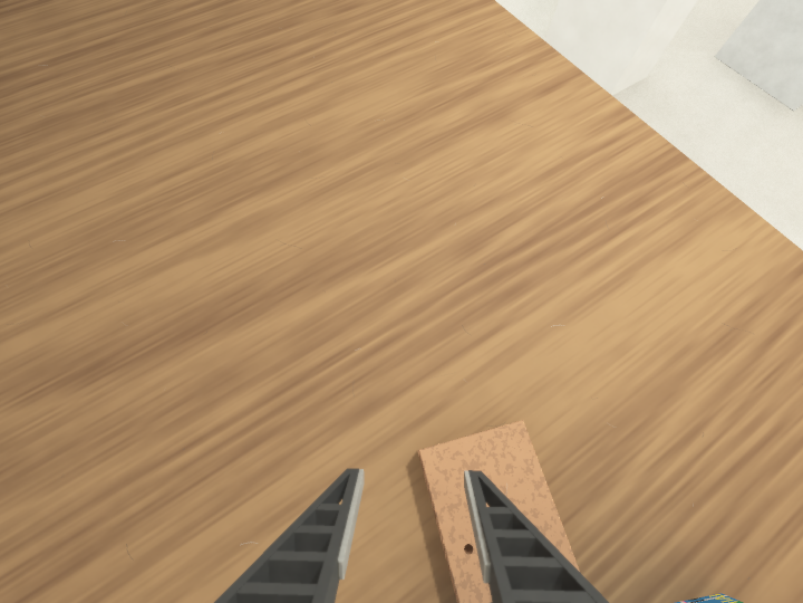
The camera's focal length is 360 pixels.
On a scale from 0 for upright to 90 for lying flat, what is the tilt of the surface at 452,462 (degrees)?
90
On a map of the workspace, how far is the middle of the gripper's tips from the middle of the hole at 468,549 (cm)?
4.5
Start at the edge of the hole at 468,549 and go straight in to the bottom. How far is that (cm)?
0.5
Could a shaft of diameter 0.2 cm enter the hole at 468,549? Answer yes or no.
yes
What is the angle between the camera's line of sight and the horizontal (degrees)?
67
